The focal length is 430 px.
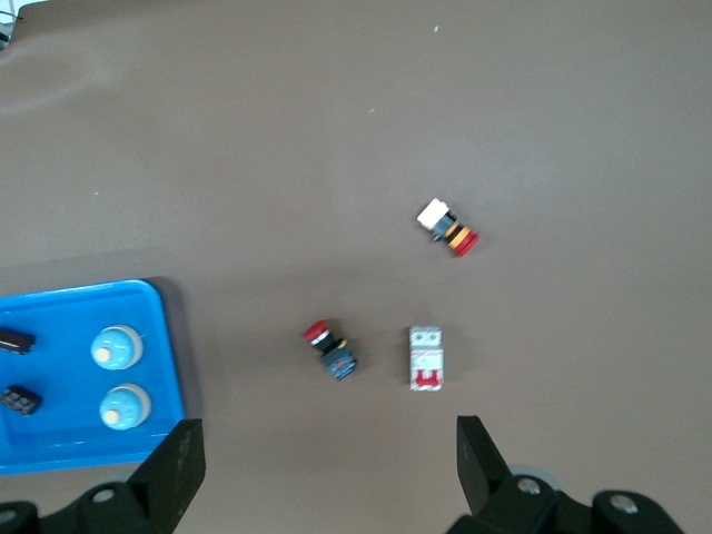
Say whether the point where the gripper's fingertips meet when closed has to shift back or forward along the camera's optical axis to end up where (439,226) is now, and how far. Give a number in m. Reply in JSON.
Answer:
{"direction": "forward", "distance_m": 0.378}

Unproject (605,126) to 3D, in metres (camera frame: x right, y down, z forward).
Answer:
(0.309, -0.178, 0.534)

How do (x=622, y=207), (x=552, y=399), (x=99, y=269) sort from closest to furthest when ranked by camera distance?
(x=622, y=207), (x=552, y=399), (x=99, y=269)

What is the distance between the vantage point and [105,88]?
588 millimetres

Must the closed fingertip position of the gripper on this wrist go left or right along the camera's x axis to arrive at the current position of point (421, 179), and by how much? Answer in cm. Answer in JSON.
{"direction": "right", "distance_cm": 9.2}

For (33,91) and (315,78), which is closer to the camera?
(315,78)

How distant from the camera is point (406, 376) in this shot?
1.957ft

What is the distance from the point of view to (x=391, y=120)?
557 mm

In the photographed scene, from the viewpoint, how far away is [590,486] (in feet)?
1.938

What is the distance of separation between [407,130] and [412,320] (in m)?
0.252

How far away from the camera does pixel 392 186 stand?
0.567 m

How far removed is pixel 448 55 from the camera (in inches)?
21.31

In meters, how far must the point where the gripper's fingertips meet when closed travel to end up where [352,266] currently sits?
0.426

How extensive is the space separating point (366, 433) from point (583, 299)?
1.139ft

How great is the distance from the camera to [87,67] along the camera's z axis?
1.926 feet

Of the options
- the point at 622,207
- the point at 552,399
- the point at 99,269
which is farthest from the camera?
the point at 99,269

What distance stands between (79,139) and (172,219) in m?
0.174

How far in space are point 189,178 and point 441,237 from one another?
0.351m

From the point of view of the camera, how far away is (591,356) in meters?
0.570

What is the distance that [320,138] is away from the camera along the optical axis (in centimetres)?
56.9

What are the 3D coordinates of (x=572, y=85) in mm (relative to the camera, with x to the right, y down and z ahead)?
(267, -229, 532)

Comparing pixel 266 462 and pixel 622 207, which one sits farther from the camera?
pixel 266 462

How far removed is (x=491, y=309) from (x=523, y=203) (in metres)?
0.146

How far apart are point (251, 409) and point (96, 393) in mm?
242

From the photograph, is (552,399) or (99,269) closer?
(552,399)

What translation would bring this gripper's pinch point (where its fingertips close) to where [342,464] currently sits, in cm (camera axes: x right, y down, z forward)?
(-1.3, 22.4, 45.8)

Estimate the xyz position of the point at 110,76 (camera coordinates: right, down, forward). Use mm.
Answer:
(-340, -264, 585)
